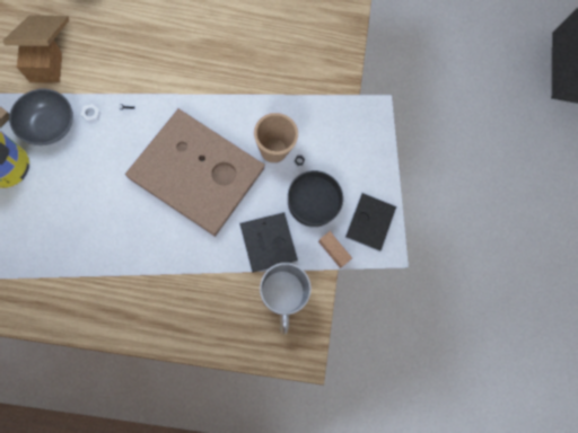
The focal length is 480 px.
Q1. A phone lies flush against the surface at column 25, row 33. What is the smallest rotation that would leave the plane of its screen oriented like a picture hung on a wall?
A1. 53 deg

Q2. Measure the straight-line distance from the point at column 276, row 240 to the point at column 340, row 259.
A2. 10.6 centimetres

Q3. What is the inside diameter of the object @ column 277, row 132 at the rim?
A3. 6.0 centimetres

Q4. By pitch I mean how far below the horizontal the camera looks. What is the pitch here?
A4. 75 deg

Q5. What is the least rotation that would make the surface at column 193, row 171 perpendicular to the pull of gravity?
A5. 0 deg

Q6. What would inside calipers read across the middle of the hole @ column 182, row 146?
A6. 1.8 centimetres

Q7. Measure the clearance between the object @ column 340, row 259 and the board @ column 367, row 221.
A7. 1.8 centimetres

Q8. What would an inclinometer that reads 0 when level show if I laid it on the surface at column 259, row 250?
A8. 7 deg

